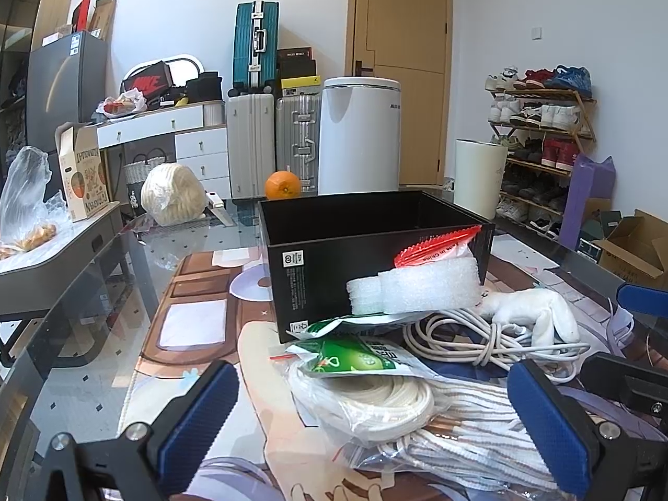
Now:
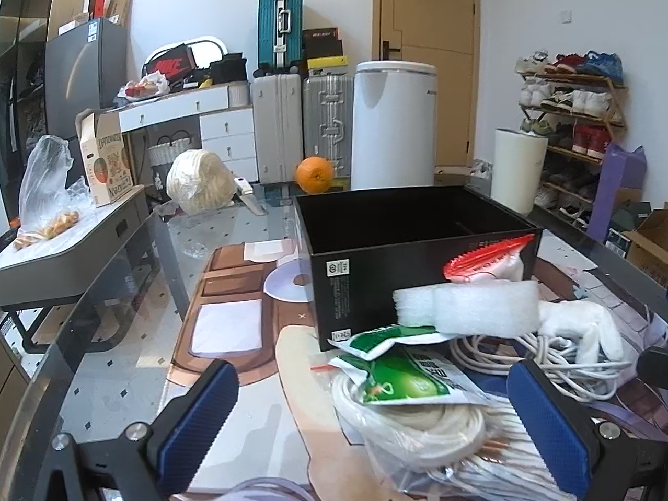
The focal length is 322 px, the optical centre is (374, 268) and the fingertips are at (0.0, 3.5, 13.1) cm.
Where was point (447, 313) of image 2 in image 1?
[393, 295]
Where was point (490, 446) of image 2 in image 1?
[443, 424]
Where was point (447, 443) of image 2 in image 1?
[394, 416]
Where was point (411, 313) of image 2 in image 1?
[363, 301]
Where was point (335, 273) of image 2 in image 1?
[291, 264]
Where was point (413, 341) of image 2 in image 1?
[361, 321]
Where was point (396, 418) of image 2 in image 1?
[345, 394]
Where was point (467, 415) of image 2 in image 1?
[415, 390]
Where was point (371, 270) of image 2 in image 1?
[325, 262]
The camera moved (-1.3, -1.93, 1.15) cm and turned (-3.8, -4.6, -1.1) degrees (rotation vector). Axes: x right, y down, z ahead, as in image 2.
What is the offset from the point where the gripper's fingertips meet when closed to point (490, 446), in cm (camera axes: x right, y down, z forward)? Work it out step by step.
Match in image 1: (443, 424)
Lens distortion: too large to triangulate
Estimated depth ≈ 13.0 cm
Right of the camera ≈ 5.6 cm
Down from the camera ≈ 8.6 cm
From the fingertips = (right, down, depth) - fingertips = (5.6, 8.6, 13.0) - (0.0, 3.5, 13.1) = (5.6, 5.1, -0.1) cm
Between the fingers? no
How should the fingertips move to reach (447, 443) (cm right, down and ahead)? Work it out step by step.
Match in image 1: (394, 416)
Lens distortion: too large to triangulate
Estimated depth ≈ 11.9 cm
Right of the camera ≈ 3.1 cm
Down from the camera ≈ 7.4 cm
From the fingertips = (right, down, depth) - fingertips = (3.1, 7.4, 11.9) - (0.0, 3.5, 13.1) = (3.1, 3.9, -1.2) cm
Between the fingers? no
